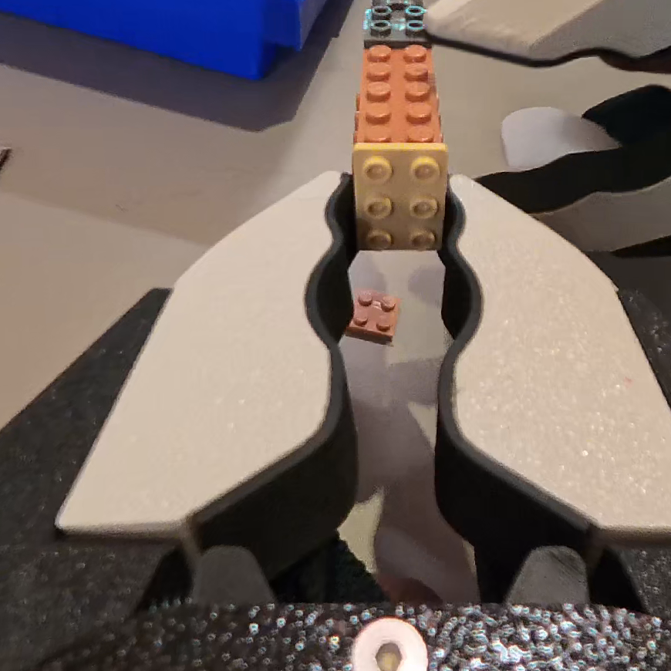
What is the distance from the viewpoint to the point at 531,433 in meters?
0.07

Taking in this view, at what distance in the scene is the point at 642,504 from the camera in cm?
6.5

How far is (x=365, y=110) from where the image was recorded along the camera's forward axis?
11.6 centimetres

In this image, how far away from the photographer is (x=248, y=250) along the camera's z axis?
102mm

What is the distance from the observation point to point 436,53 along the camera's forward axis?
29.1cm

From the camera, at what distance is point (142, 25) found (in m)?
0.25

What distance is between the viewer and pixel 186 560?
0.07 m

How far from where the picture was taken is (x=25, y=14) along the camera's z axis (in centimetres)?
26.8

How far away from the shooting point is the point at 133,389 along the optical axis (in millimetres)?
82
